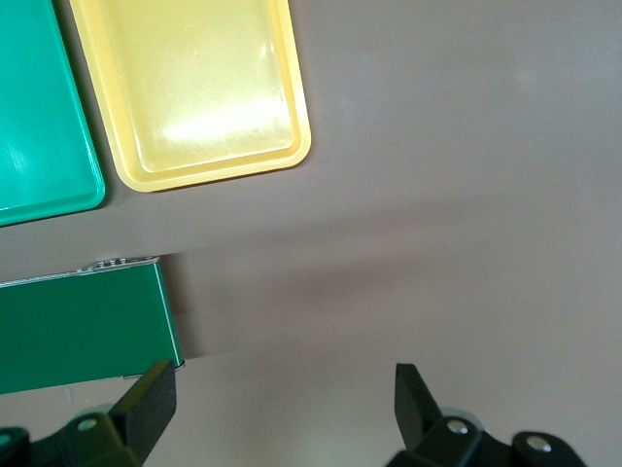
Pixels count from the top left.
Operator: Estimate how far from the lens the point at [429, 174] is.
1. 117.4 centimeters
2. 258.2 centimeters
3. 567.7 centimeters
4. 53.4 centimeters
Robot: 4
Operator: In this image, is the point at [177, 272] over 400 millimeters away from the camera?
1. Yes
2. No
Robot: 1
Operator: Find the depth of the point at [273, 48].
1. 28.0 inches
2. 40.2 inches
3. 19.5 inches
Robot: 3
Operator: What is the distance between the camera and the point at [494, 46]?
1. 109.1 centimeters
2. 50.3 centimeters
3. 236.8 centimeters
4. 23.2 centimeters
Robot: 2
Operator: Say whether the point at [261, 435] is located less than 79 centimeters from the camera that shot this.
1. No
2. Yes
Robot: 2
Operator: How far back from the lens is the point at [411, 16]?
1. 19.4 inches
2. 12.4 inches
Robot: 1
